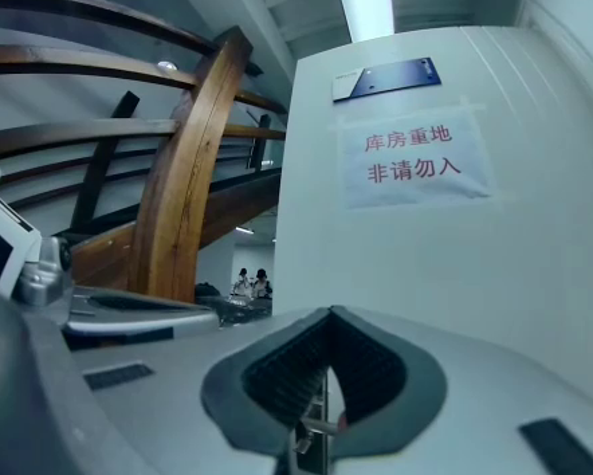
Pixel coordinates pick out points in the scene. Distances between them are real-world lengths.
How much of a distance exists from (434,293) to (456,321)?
0.062 metres

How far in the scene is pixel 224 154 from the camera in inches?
103.97

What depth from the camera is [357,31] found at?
54.3 cm

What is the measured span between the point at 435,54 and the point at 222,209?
0.961m

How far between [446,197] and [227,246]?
2.832 meters

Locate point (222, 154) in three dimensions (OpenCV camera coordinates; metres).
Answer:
(-1.045, -1.090, 2.596)

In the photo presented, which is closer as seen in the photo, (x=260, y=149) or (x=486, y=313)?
(x=486, y=313)

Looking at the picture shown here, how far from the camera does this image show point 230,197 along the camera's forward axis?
3.061 feet

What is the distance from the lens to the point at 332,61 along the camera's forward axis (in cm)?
47.4

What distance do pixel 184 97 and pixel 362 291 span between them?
0.834 m

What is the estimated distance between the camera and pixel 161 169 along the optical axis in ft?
1.764

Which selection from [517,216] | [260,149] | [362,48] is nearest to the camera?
[517,216]

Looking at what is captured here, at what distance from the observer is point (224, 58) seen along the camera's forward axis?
61.3 centimetres

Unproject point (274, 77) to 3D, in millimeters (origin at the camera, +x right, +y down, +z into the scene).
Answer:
(-158, -889, 937)

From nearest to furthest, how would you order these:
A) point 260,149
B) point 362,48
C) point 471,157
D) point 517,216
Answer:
1. point 517,216
2. point 471,157
3. point 362,48
4. point 260,149

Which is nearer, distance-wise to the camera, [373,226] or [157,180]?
[373,226]

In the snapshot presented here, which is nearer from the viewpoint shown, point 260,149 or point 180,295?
point 180,295

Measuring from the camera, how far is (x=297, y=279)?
41.8 centimetres

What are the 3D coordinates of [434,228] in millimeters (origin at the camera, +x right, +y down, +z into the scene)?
(236, -9, 302)

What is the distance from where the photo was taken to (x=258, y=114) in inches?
127.39

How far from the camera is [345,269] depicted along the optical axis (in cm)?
37.2

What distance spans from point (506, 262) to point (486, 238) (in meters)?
0.055

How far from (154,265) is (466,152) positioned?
2.462 feet
